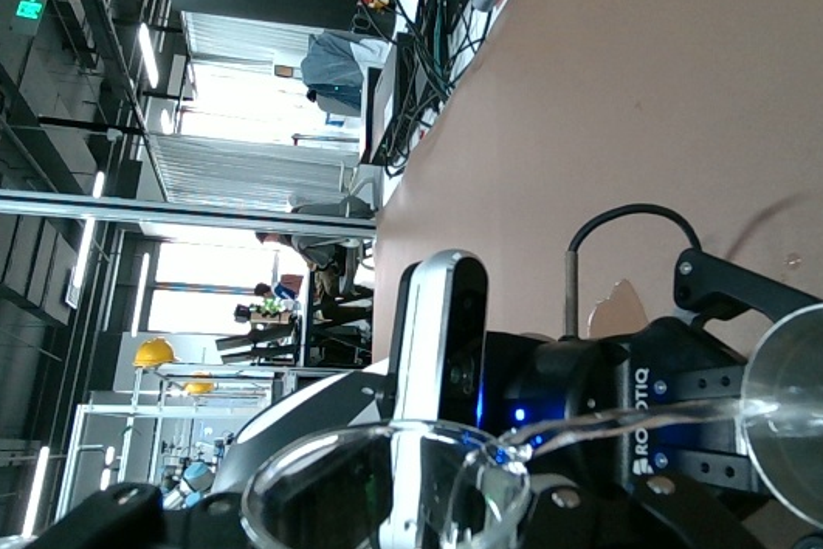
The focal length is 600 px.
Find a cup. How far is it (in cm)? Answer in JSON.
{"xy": [392, 506], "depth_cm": 14.6}
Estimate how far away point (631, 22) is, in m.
0.444
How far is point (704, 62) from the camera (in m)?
0.362
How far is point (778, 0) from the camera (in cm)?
31.0
